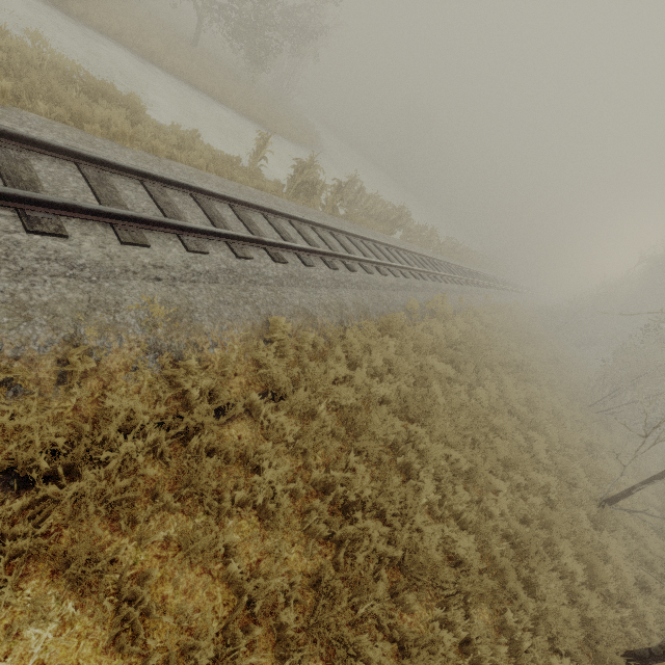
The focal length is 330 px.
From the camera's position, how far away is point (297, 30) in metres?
23.8

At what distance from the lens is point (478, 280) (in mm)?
25016

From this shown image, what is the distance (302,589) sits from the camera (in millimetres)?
3594

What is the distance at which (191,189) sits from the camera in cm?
687

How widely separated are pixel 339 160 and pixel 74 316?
34.0 meters

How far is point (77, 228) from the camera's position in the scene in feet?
14.3

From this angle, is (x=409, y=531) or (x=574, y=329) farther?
(x=574, y=329)

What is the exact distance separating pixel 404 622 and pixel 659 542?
10.6 meters

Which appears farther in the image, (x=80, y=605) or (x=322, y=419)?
(x=322, y=419)

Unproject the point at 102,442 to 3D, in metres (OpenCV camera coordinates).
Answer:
(-2.29, 1.09, 3.31)

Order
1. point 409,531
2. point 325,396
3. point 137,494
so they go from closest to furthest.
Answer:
point 137,494
point 409,531
point 325,396

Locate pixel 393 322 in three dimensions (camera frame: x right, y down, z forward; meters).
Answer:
(1.59, -0.26, 8.70)

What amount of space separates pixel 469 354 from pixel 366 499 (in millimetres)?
8482

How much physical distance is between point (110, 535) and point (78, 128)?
8295mm

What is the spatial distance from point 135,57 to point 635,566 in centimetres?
2504

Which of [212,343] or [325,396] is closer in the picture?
[212,343]

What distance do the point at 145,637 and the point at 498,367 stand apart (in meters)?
12.2

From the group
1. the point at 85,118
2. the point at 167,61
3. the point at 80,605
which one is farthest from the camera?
the point at 167,61

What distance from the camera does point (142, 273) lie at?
15.2ft

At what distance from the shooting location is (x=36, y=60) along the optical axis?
7.44 m

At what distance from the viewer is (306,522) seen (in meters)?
3.98

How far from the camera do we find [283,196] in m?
11.8
